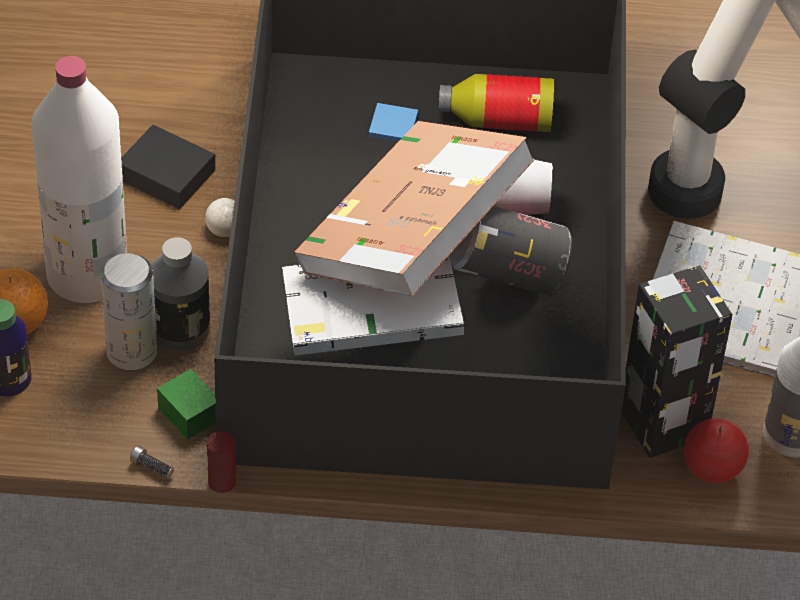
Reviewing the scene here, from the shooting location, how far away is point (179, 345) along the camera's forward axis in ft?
9.26

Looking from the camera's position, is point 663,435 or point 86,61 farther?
point 86,61

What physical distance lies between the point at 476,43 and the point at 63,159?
1.964 feet

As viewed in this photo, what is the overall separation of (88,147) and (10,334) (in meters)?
0.21

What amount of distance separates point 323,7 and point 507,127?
253 millimetres

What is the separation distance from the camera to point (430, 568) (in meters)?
3.51

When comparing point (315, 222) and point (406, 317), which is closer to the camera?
point (406, 317)

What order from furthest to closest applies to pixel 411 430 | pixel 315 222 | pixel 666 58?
pixel 666 58
pixel 315 222
pixel 411 430

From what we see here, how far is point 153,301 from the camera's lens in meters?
2.75

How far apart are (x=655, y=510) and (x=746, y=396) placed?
0.18 meters

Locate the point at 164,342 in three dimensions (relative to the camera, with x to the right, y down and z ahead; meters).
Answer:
(-0.248, 0.045, 2.824)

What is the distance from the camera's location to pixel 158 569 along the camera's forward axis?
3.49m

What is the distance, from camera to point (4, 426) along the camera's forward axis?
2.76 metres

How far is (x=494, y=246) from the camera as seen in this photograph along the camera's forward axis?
8.940ft

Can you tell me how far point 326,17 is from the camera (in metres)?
3.07

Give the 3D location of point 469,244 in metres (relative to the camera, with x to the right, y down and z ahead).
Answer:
(0.071, -0.056, 2.722)

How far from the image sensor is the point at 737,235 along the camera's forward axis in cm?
296.2
